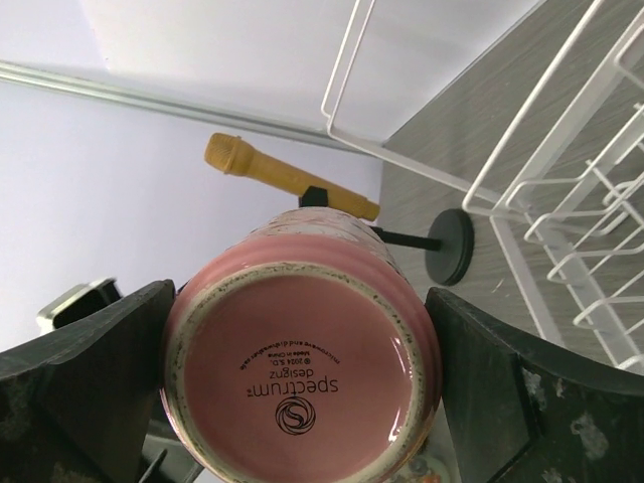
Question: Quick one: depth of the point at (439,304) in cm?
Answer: 12.9

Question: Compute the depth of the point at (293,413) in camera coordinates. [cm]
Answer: 11.3

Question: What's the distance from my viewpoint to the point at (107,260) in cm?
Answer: 85.8

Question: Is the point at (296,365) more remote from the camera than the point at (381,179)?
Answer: no

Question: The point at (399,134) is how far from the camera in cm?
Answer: 89.4

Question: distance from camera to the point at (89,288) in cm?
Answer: 31.6

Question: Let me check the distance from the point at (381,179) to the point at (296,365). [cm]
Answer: 86.7

